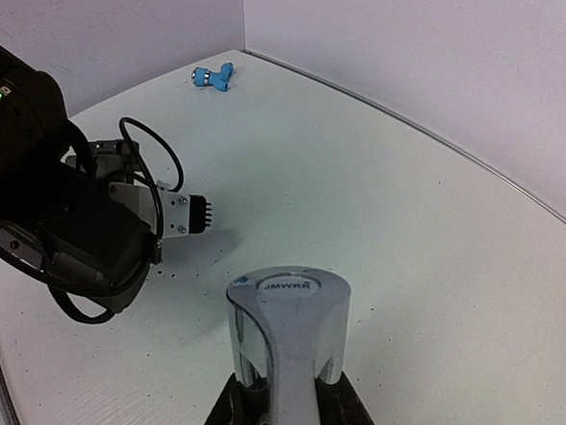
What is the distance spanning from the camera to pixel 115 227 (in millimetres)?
161

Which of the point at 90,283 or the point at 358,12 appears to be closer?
the point at 90,283

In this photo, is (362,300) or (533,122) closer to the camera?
(362,300)

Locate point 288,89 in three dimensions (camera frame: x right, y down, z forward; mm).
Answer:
(10, -246, 634)

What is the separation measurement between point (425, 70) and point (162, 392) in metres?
0.61

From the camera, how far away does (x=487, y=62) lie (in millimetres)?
418

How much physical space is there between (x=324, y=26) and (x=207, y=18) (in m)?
0.31

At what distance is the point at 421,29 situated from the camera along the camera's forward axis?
47.5cm

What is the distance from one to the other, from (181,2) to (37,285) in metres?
0.67

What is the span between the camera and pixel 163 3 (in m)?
0.62

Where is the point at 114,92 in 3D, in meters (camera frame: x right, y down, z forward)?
(-0.390, -0.277, 0.667)

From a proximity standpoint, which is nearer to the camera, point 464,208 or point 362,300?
point 362,300

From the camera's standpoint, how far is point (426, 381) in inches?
10.37

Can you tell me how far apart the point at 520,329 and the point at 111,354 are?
43.7cm

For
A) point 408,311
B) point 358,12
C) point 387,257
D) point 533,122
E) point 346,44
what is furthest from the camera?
point 346,44

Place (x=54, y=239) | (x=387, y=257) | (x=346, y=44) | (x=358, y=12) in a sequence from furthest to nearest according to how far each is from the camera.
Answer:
(x=346, y=44) → (x=358, y=12) → (x=387, y=257) → (x=54, y=239)

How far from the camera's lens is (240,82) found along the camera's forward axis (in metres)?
0.66

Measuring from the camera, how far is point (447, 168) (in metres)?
0.47

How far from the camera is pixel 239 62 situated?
0.74 metres

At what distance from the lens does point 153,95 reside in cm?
63.4

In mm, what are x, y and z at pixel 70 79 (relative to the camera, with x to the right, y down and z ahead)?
(-454, -286, 572)

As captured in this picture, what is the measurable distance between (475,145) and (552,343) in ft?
1.19

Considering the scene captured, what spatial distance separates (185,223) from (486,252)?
353 mm
